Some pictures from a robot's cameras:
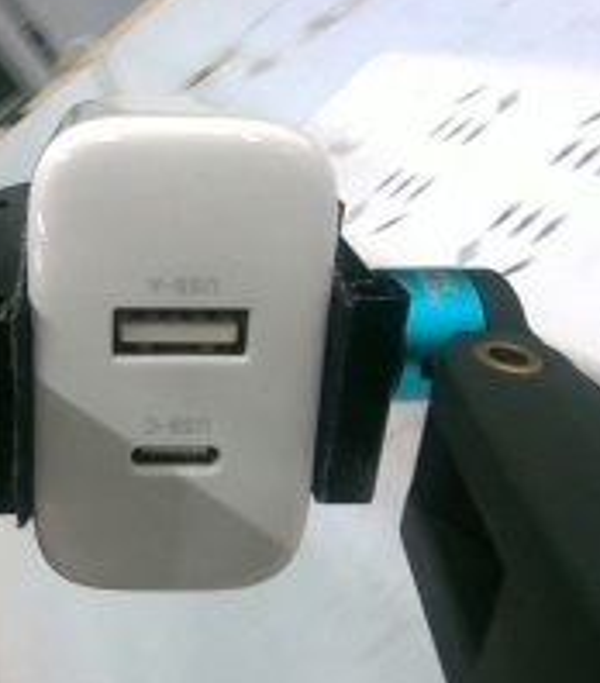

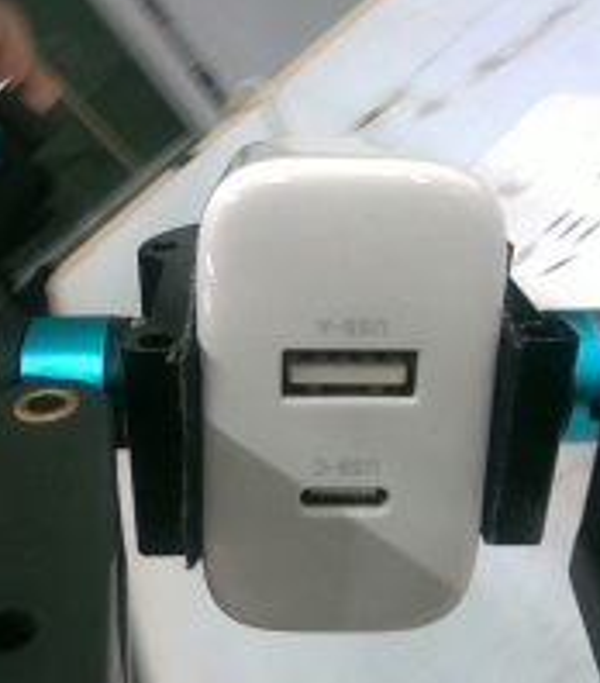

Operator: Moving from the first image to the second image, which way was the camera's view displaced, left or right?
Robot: left
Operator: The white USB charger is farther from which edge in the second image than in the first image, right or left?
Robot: left
